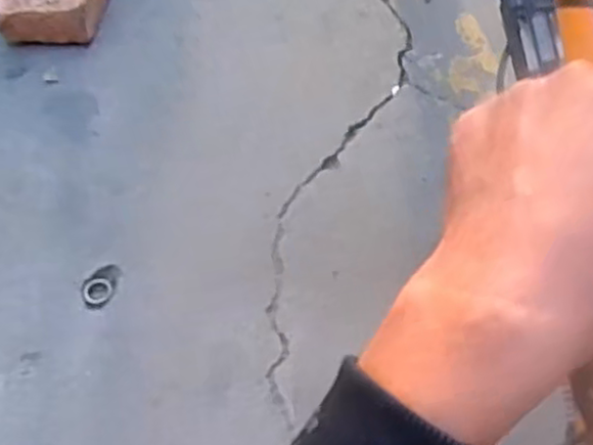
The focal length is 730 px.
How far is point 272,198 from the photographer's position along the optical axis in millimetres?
815

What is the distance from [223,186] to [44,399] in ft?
0.96

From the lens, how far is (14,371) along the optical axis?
71.0 centimetres

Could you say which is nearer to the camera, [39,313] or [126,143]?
[39,313]

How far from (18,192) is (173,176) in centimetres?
16.8

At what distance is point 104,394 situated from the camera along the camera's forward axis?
0.69 metres

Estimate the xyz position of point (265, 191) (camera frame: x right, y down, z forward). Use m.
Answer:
(-0.034, -0.034, 0.821)

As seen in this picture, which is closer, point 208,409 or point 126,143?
point 208,409

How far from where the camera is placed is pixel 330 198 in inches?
32.03

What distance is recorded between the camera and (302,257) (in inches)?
30.27

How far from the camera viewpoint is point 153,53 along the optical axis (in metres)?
0.95

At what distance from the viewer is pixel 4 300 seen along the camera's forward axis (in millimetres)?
768

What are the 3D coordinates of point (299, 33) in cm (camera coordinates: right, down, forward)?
(0.4, -24.3, 95.3)

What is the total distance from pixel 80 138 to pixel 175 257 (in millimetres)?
206

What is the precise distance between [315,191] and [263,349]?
0.20 m

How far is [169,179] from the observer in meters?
0.83

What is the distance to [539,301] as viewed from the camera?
20.3cm

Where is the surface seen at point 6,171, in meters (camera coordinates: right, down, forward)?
(-0.324, -0.056, 0.838)

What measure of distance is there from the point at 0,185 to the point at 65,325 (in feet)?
0.64

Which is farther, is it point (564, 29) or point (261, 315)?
point (261, 315)

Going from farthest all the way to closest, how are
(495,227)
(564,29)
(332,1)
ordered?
(332,1) > (564,29) > (495,227)

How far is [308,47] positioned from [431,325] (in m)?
0.76

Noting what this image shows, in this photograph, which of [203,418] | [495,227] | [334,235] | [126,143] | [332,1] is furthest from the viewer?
[332,1]
